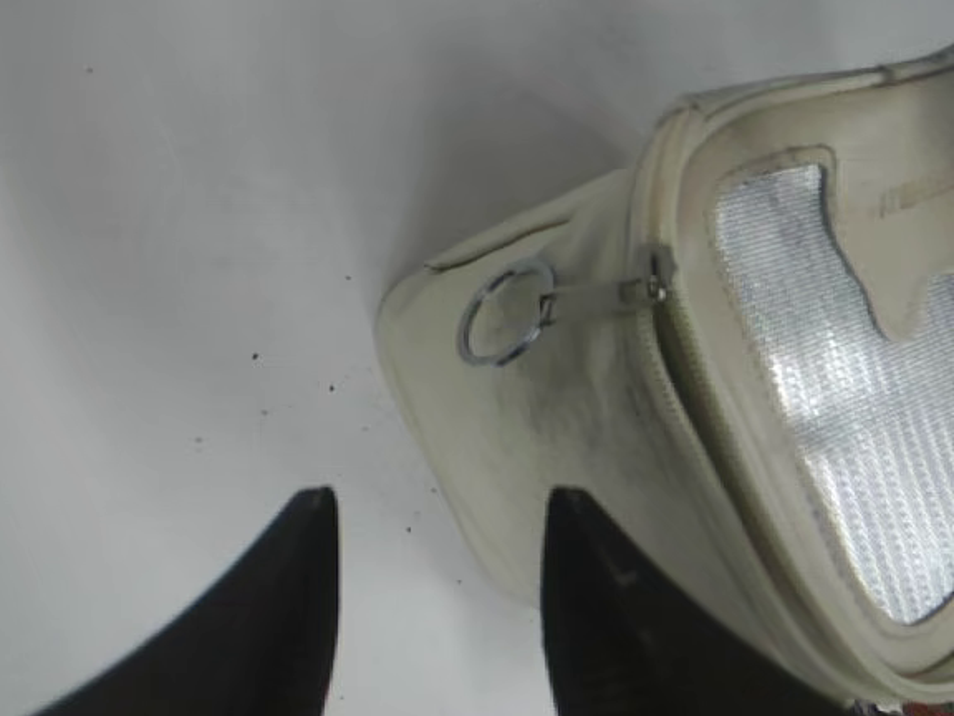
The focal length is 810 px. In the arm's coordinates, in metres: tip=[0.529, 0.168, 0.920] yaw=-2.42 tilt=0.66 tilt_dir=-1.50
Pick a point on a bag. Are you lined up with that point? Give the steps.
Bag: pixel (706, 338)
Going straight down, the gripper lands at: (225, 498)
Error right in the image ~ 0.071 m
Error up in the image ~ 0.041 m
Image right, in the arm's axes = (cos(yaw), sin(yaw)) = (cos(-2.42), sin(-2.42)) = (-0.751, -0.661)
Image up, in the arm's axes = (-sin(yaw), cos(yaw)) = (0.661, -0.751)
Move = error right * image right + error up * image up = 0.071 * (-0.751, -0.661) + 0.041 * (0.661, -0.751) = (-0.026, -0.078) m
Goal = tip + move = (0.529, 0.168) + (-0.026, -0.078) = (0.503, 0.090) m
Length of the move = sqrt((-0.026)**2 + (-0.078)**2) = 0.082 m
Lined up (within 0.02 m)? 0.082 >= 0.02, so no
